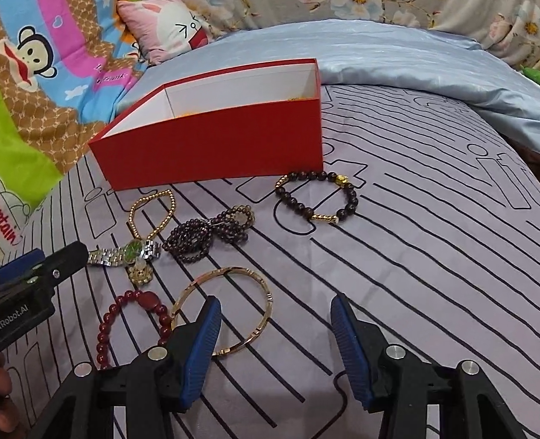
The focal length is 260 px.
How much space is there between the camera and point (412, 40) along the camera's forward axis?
0.68 metres

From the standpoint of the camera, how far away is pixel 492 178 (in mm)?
179

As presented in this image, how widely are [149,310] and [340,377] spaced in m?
0.12

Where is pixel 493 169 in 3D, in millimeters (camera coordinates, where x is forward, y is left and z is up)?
(188, -219, 54)

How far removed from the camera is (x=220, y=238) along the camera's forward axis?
0.18m

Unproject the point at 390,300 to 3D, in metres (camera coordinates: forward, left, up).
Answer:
(0.130, -0.066, -0.044)

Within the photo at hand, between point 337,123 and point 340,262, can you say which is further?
point 337,123

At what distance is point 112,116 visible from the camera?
469mm

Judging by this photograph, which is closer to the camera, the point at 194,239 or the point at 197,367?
the point at 197,367

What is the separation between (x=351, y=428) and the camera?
87 millimetres

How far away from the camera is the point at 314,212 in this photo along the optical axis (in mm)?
188

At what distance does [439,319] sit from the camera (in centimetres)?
11.4

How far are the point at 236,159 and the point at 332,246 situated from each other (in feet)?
0.36

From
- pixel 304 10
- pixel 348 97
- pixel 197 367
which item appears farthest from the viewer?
pixel 304 10

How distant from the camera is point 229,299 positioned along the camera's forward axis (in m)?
0.15

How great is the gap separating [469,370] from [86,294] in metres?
0.24

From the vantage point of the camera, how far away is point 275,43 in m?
0.64

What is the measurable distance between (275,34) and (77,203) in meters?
0.92

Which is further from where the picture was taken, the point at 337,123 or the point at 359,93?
the point at 359,93

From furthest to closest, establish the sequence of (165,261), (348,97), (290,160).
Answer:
(348,97), (290,160), (165,261)

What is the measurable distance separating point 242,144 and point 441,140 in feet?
0.68

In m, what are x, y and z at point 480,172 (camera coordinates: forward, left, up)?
(0.188, -0.197, 0.049)

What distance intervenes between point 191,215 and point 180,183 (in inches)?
2.08
